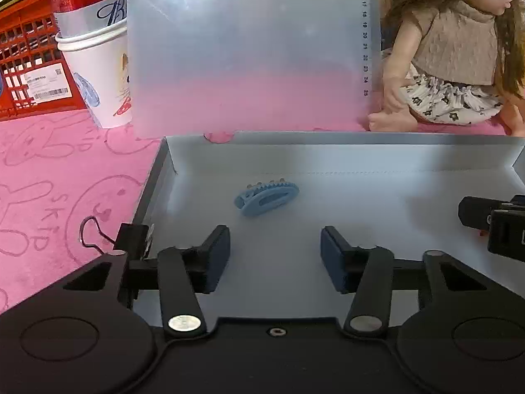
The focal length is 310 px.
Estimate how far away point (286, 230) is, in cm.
17.6
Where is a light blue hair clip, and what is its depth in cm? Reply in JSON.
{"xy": [266, 197], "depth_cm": 18.2}
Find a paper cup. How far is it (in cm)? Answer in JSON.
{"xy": [97, 79], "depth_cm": 22.4}
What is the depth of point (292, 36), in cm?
25.1
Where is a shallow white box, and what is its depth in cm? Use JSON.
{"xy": [345, 141], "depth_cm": 20.1}
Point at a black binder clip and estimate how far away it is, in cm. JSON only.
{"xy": [134, 236], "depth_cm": 13.3}
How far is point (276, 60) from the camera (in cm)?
25.5
